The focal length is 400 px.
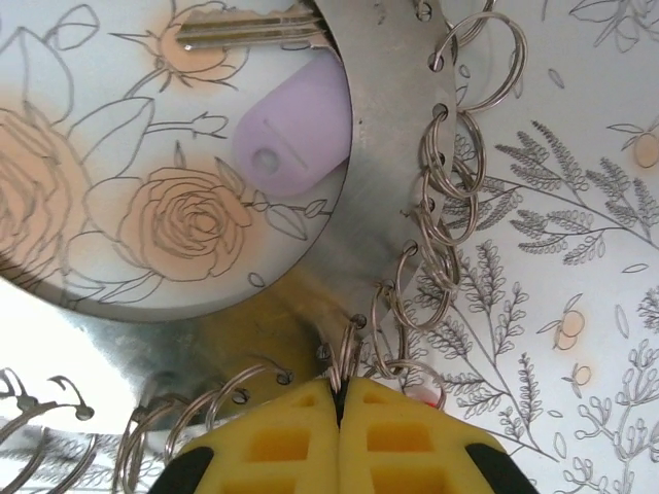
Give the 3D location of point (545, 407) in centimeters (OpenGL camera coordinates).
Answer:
(7.1, -5.3, -13.2)

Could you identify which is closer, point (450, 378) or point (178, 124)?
point (178, 124)

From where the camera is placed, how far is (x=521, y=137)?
0.370 feet

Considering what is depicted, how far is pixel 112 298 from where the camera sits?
0.089 m

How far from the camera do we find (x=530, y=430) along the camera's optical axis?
132mm

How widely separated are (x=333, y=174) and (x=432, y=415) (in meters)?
0.058

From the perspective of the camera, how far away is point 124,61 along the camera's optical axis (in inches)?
3.25

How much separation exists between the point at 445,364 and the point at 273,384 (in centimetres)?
5.1

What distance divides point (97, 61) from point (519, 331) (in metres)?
0.131

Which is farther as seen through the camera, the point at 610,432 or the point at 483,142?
the point at 610,432

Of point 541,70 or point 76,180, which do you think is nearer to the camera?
point 76,180

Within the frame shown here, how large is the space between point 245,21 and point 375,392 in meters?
0.084

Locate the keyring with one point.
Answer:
[383, 154]

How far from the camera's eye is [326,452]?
0.203 ft

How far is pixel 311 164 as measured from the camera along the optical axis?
97 millimetres

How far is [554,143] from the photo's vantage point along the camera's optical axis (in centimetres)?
11.6

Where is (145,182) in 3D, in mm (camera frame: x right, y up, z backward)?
(-41, 14, -87)

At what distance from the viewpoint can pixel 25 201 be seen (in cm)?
8.2
